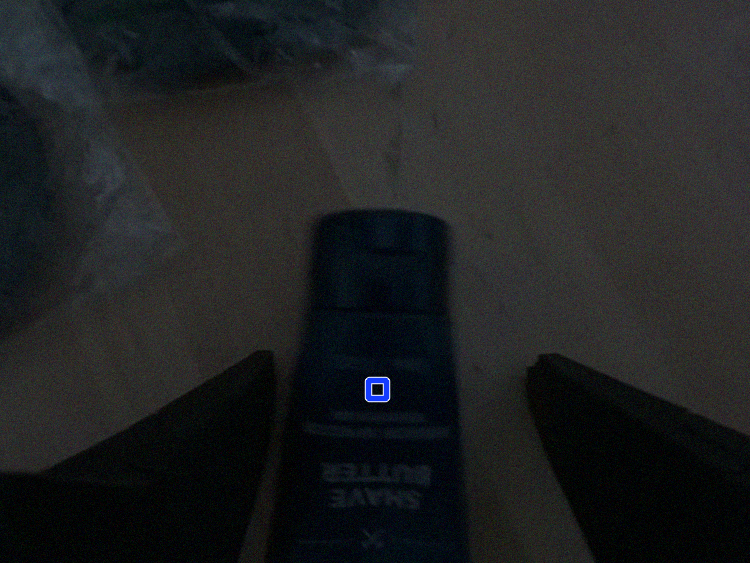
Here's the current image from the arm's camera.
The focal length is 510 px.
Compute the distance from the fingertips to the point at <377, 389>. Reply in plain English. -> The distance separating the point at <377, 389> from the fingertips is 1.0 inches.
